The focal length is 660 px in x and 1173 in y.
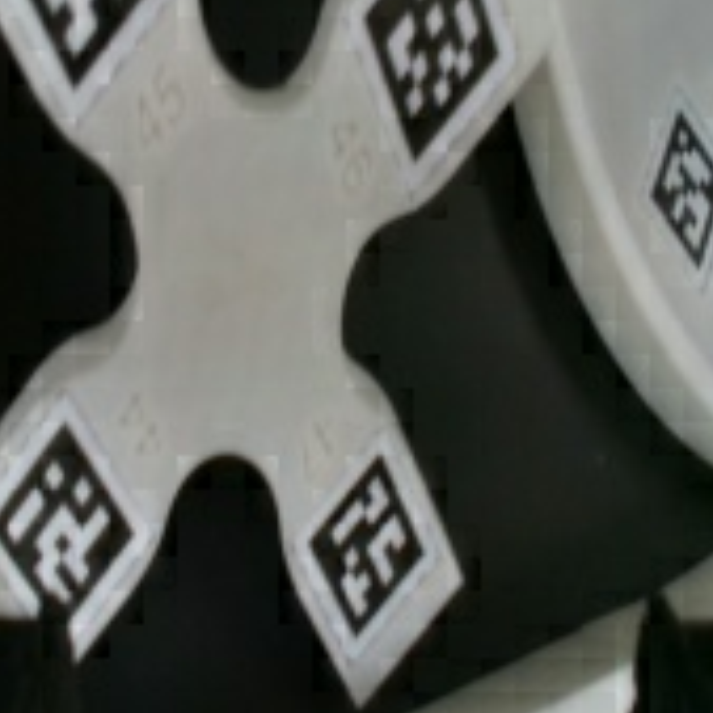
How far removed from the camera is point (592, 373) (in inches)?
7.62

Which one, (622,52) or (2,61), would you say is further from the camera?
(622,52)

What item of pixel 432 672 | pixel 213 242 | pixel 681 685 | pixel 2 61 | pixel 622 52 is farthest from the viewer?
pixel 622 52

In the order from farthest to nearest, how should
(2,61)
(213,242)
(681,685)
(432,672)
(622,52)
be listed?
(622,52) → (432,672) → (2,61) → (213,242) → (681,685)

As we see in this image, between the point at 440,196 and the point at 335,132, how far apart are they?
0.213 feet

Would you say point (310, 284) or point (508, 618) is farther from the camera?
point (508, 618)

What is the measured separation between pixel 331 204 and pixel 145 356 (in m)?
0.039

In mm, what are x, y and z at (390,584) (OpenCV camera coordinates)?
(8, 29, 153)

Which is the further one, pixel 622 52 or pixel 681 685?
pixel 622 52

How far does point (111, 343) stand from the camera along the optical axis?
0.410 ft

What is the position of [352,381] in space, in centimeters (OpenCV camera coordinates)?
(-0.1, 0.3, 13.8)

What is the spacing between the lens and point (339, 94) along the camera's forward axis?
0.123 m

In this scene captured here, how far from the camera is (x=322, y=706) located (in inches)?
6.45

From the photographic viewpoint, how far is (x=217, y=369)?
13.0cm

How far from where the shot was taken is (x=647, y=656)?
0.086m

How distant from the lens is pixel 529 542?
0.602 ft

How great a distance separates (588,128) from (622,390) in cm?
4.6

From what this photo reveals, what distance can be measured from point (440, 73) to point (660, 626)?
6.8 centimetres

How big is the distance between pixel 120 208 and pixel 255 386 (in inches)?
1.96

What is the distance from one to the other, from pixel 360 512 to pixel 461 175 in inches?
2.68

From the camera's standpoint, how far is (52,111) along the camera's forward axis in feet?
0.365

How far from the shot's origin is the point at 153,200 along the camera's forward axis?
119 millimetres

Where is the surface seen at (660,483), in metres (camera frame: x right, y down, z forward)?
(0.087, 0.020, 0.198)
